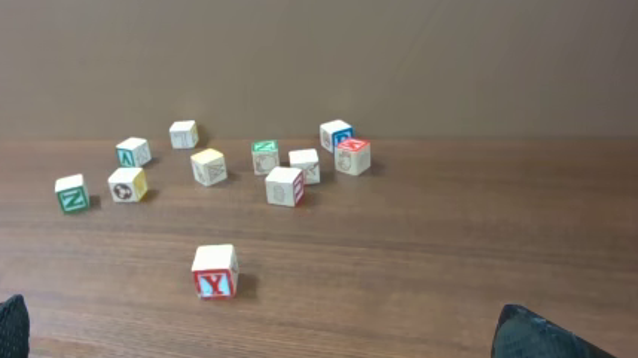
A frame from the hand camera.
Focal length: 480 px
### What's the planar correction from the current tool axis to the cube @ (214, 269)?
Left: 1.5 inches, then down: 6.6 inches.

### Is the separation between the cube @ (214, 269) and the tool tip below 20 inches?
Yes.

